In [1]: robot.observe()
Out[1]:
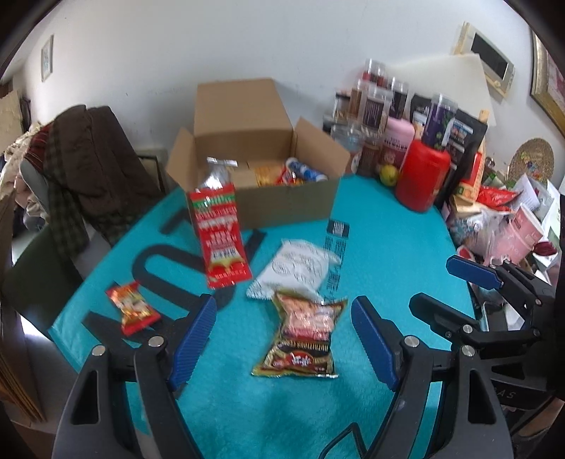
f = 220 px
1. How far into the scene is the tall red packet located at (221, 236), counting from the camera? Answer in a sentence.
The distance between the lens and the tall red packet located at (221, 236) is 0.272 meters.
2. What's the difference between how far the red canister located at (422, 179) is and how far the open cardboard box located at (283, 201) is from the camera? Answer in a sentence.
Compared with the open cardboard box located at (283, 201), the red canister located at (422, 179) is farther from the lens by 0.061 meters.
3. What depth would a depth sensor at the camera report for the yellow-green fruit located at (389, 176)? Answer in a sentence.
In camera coordinates, the yellow-green fruit located at (389, 176) has a depth of 0.464 meters.
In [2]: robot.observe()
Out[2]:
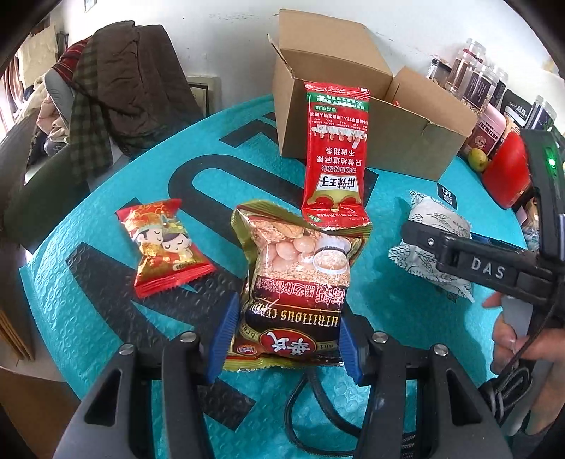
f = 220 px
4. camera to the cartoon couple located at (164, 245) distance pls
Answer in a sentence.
The cartoon couple located at (164, 245) lies at roughly 0.119 meters from the camera.
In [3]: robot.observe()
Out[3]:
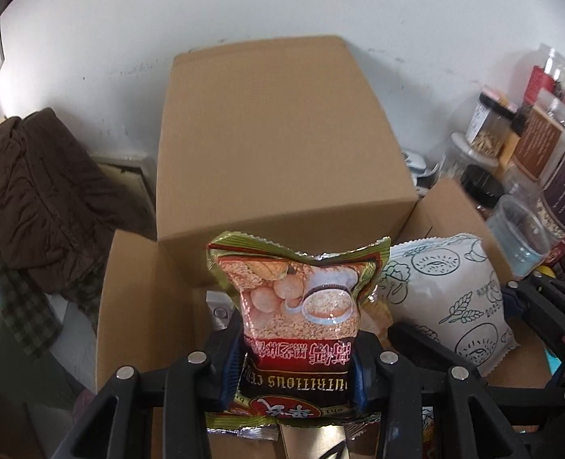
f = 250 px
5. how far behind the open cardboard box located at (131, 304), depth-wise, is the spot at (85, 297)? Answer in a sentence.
With the open cardboard box located at (131, 304) set to zero depth, the spot at (85, 297) sits at 0.327 meters.
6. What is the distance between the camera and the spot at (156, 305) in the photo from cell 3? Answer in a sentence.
From where the picture was taken, the spot at (156, 305) in the photo from cell 3 is about 0.152 meters away.
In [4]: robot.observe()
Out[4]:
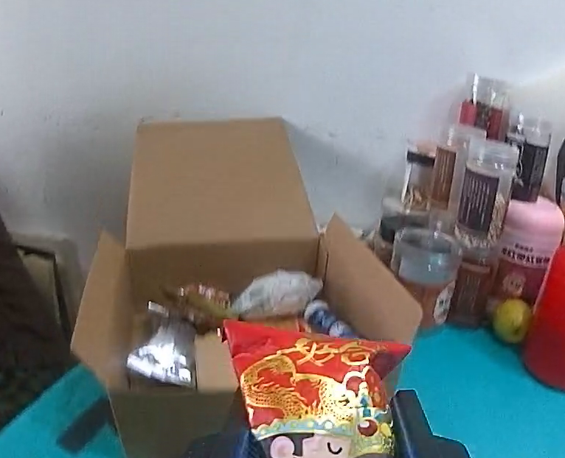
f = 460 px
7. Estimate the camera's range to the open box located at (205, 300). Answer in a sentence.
The estimated depth of the open box located at (205, 300) from the camera is 0.449 meters.
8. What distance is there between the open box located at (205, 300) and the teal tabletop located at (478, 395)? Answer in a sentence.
Between the open box located at (205, 300) and the teal tabletop located at (478, 395), the distance is 0.301 meters.
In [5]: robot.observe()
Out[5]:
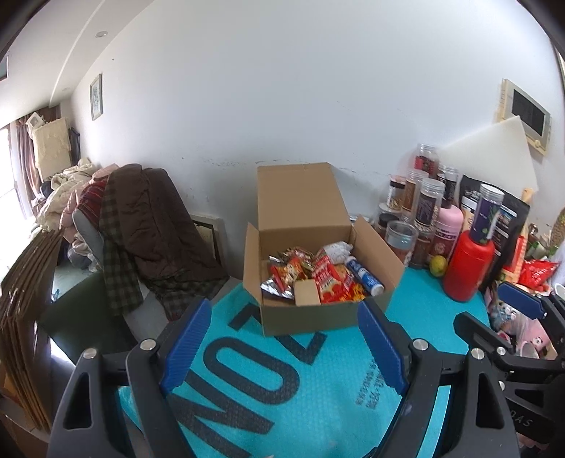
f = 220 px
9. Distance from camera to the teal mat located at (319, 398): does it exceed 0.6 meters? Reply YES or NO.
NO
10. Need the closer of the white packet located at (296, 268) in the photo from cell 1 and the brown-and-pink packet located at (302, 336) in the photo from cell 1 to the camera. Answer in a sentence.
The nearer to the camera, of the white packet located at (296, 268) in the photo from cell 1 and the brown-and-pink packet located at (302, 336) in the photo from cell 1, is the brown-and-pink packet.
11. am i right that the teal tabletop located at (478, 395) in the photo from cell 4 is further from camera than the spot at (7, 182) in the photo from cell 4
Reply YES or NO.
NO
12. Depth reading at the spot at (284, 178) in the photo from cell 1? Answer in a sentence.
Seen from the camera, the spot at (284, 178) in the photo from cell 1 lies at a depth of 0.373 meters.
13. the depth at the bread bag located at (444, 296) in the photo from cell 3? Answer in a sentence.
The camera's distance to the bread bag located at (444, 296) in the photo from cell 3 comes out to 0.090 meters.
